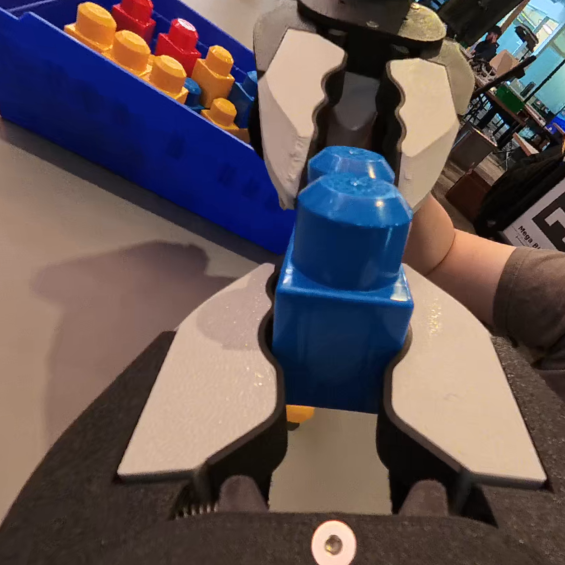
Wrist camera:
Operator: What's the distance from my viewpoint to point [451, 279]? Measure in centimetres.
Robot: Approx. 42.8 cm.
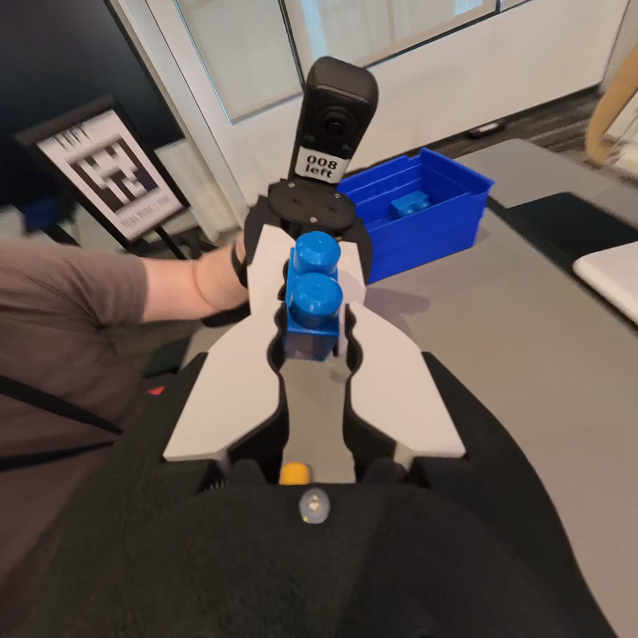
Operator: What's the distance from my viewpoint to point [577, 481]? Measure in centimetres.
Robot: Approx. 21.7 cm.
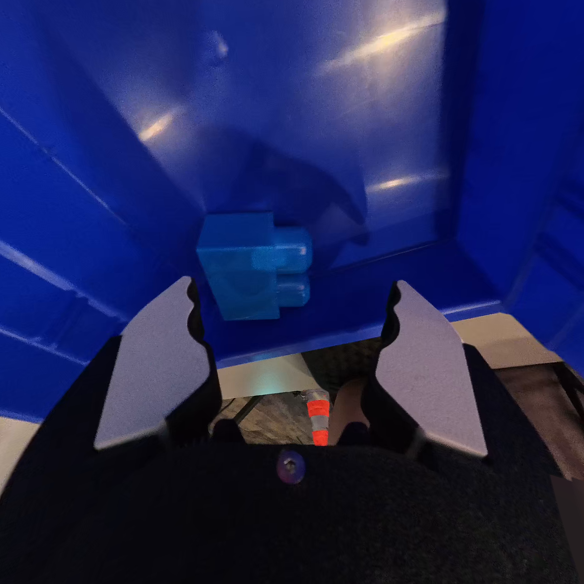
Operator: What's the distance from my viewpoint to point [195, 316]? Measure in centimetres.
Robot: Approx. 10.0 cm.
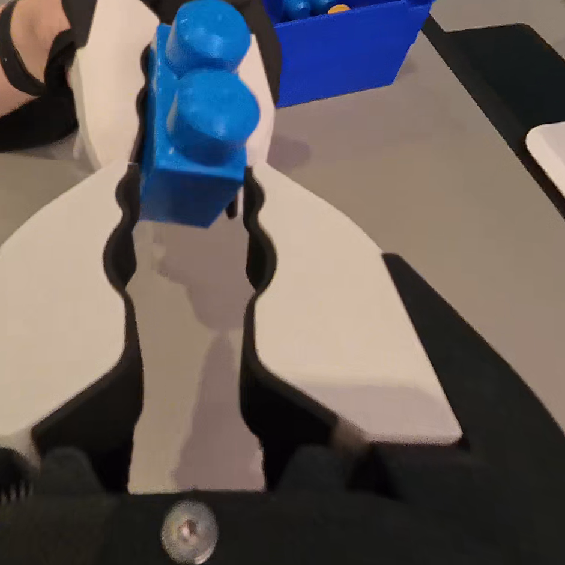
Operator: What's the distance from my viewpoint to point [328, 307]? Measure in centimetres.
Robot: Approx. 8.8 cm.
